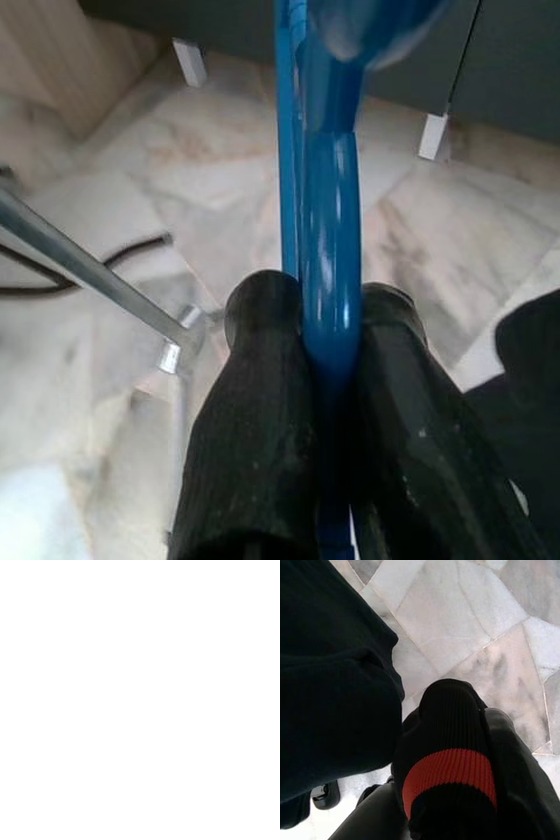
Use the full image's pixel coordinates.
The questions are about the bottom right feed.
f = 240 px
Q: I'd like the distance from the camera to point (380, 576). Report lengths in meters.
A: 0.700m
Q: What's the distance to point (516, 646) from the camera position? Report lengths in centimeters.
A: 66.0cm
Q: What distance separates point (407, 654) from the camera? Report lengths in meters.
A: 0.676m
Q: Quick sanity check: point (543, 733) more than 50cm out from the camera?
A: Yes
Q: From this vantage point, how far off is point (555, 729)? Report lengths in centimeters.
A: 63.8cm
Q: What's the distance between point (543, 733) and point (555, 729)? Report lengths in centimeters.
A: 3.8cm
